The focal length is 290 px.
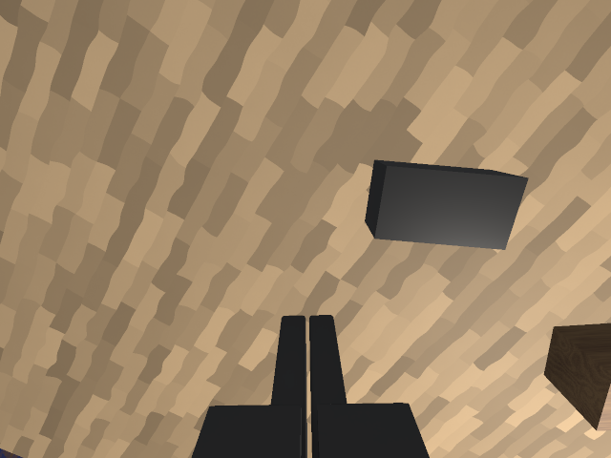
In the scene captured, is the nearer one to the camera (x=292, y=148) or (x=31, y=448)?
(x=292, y=148)

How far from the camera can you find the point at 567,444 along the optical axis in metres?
0.225

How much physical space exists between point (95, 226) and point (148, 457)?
0.664 ft

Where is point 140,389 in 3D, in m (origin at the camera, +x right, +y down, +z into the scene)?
(-0.124, 0.121, 0.219)

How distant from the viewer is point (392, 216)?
0.461 feet

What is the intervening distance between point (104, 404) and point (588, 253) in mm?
350

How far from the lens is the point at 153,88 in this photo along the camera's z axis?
0.500 ft

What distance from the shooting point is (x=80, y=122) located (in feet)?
0.521

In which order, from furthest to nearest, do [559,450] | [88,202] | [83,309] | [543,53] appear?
[559,450]
[83,309]
[88,202]
[543,53]

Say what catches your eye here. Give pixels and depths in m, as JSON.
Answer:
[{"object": "block", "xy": [443, 204], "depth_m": 0.138}]

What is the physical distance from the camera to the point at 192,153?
0.162m

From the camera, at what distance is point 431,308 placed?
19.0cm

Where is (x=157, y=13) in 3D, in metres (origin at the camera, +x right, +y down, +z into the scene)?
(-0.072, -0.104, 0.142)

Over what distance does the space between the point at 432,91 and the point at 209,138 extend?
0.120 metres

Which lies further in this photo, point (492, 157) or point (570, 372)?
point (570, 372)

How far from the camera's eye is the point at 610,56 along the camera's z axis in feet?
0.467

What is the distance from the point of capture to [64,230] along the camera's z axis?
17.9cm

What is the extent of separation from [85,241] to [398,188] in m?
0.188
